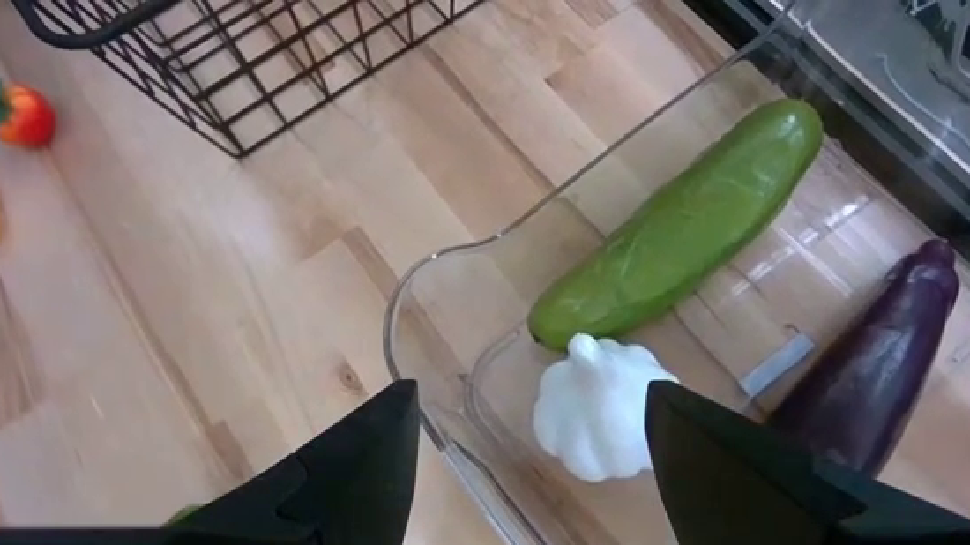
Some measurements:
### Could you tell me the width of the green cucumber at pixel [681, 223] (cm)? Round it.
4cm

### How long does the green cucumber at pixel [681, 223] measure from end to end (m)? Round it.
0.16m

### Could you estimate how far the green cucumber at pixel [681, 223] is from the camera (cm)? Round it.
24cm

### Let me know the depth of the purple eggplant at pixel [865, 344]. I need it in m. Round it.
0.23m

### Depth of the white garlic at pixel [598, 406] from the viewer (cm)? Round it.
22cm

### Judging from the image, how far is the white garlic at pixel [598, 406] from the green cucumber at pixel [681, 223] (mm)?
88mm

